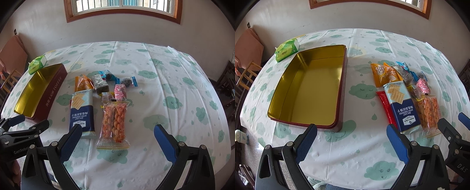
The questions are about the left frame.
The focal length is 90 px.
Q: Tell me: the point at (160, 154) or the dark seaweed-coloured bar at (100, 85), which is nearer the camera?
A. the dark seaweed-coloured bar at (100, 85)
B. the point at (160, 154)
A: B.
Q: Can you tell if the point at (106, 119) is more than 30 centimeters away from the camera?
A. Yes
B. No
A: B.
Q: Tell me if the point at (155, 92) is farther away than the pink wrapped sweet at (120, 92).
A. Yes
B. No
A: A.
